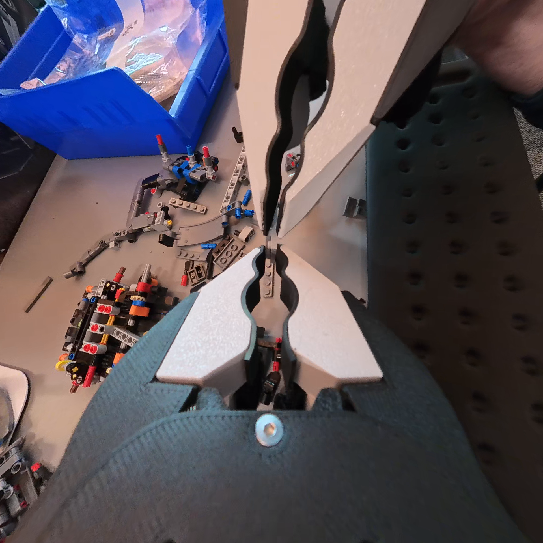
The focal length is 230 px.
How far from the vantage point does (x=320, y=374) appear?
0.212ft

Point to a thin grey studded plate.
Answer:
[268,274]

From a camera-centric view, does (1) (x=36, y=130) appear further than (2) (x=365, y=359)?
Yes

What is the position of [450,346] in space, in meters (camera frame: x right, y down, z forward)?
(0.099, 0.042, 0.126)

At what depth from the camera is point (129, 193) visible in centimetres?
29.6

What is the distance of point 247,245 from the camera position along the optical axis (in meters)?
0.215

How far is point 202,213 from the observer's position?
0.244 meters

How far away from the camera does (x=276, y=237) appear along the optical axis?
0.208 meters

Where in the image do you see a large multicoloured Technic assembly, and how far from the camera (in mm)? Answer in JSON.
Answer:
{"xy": [111, 323], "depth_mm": 202}

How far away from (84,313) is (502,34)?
349 mm

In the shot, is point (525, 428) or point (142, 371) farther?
point (525, 428)

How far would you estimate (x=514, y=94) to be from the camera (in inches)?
6.33

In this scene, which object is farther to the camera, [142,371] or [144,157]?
[144,157]

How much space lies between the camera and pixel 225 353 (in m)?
0.069

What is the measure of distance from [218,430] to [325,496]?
0.92 inches

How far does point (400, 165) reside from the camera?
0.561ft

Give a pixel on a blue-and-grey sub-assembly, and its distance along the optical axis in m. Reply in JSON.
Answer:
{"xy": [191, 170], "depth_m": 0.233}

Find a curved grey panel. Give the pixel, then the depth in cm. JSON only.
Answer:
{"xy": [202, 232], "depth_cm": 23.1}

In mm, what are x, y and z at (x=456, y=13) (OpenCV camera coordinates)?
(55, -78, 68)

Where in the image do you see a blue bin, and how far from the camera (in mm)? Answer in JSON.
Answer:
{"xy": [103, 97], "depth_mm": 221}

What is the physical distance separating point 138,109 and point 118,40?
18.2cm

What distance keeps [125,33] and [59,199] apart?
246mm

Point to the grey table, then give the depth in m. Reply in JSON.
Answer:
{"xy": [88, 211], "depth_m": 0.310}
